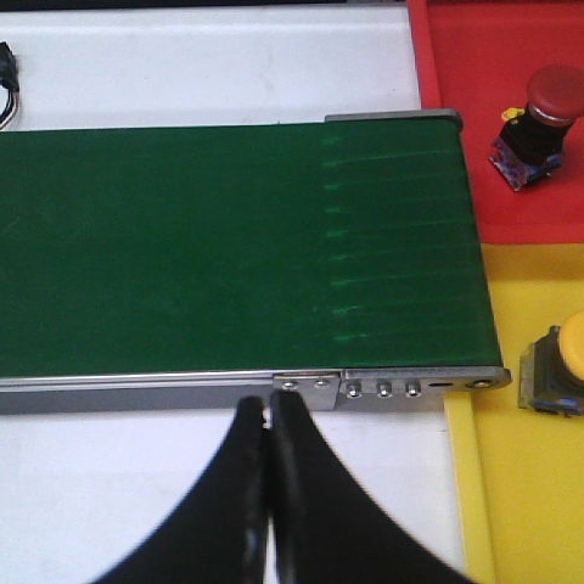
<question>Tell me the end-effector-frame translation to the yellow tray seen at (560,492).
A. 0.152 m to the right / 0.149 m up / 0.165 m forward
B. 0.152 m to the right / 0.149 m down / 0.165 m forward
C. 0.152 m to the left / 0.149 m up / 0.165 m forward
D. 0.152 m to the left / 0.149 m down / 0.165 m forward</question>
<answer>B</answer>
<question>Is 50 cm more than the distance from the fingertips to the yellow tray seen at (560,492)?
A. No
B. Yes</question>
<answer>B</answer>
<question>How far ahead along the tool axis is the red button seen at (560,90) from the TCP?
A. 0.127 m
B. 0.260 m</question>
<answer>B</answer>
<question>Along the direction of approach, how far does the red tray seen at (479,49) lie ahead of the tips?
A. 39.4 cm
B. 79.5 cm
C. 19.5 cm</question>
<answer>A</answer>
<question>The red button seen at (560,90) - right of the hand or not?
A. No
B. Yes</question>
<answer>B</answer>
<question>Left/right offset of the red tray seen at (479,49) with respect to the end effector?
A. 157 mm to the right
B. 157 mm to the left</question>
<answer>A</answer>
